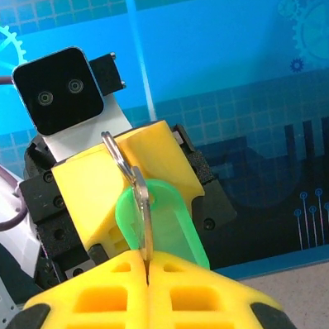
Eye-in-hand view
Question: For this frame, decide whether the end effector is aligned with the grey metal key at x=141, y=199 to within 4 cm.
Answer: Yes.

